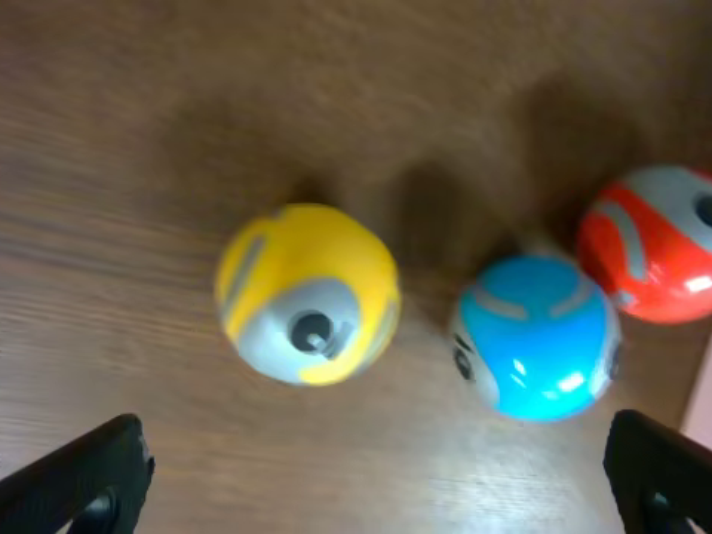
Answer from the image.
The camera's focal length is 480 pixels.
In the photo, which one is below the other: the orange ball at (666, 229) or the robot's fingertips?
the robot's fingertips
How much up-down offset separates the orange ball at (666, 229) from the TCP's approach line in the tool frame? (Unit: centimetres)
up by 1.3 cm
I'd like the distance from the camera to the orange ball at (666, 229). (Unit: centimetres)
16.0 cm
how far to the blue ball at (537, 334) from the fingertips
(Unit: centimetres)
7.8 cm
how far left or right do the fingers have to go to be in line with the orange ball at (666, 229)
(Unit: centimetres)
right by 9.6 cm
